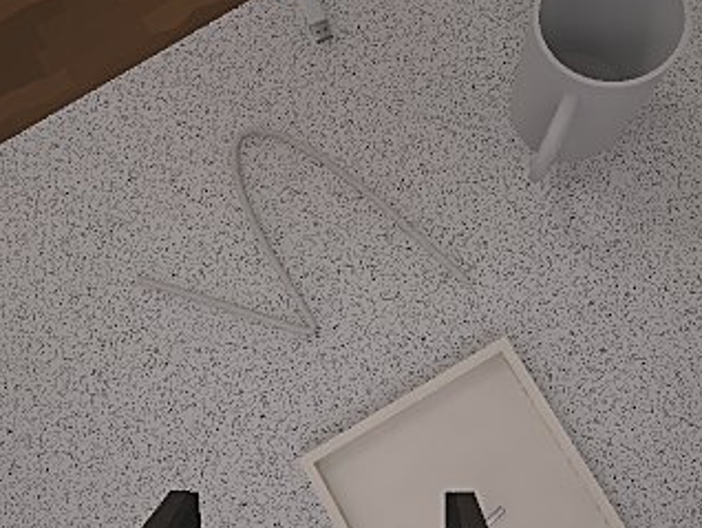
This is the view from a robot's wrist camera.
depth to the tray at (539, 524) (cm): 33.2
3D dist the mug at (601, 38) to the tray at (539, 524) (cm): 30.2
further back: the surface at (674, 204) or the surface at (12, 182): surface at (12, 182)
